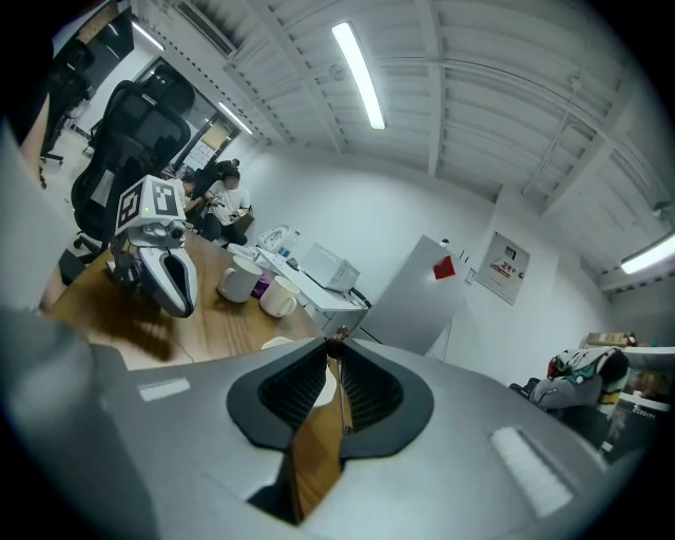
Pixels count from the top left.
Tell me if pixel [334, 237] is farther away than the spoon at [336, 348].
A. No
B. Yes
B
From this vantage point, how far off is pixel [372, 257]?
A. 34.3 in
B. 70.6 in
B
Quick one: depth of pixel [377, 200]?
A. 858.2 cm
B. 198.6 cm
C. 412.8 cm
B
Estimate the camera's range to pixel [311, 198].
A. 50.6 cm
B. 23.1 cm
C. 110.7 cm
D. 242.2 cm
D
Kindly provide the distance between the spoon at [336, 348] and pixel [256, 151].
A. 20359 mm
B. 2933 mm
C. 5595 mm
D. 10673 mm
C
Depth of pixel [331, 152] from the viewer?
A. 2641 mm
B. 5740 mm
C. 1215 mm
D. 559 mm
A
